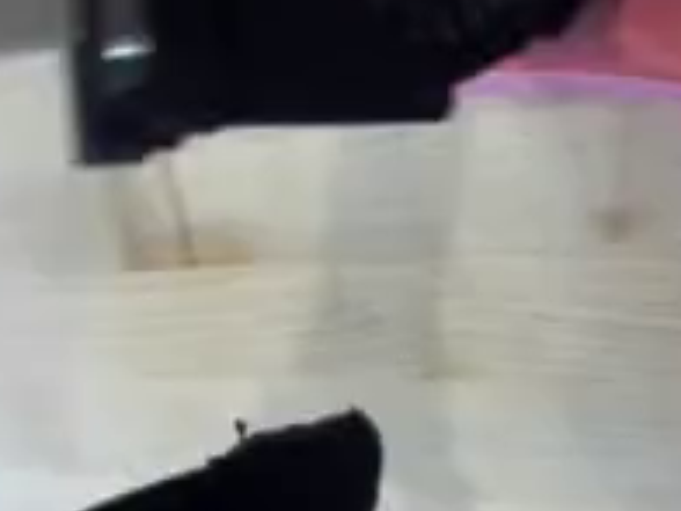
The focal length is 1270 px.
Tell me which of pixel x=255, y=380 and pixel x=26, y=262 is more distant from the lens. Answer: pixel x=26, y=262
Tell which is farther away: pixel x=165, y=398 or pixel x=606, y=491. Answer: pixel x=165, y=398
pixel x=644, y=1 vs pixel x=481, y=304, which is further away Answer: pixel x=481, y=304
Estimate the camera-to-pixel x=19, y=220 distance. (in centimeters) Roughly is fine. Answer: approx. 60 cm
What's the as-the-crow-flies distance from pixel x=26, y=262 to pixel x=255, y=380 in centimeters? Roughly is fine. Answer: approx. 14 cm
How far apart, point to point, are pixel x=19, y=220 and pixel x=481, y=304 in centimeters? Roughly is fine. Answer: approx. 25 cm
